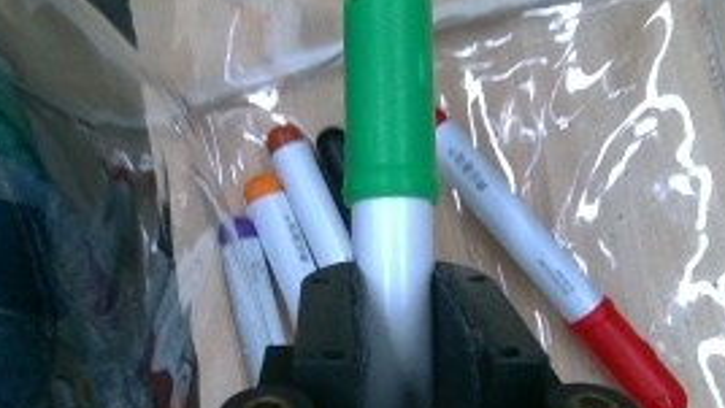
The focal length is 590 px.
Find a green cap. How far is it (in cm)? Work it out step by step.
Pixel: (388, 77)
Endpoints: (347, 75), (431, 75)
Size in the image = 431 - 347 = 84 px
Physical size: about 1.6 cm
Depth = focal length * physical size / size in the image = 590 * 1.6 / 84 = 11.2 cm
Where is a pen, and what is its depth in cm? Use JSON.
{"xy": [593, 317], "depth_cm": 19.6}
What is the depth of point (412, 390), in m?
0.101
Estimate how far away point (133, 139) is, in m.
0.232
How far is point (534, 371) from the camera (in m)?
0.075
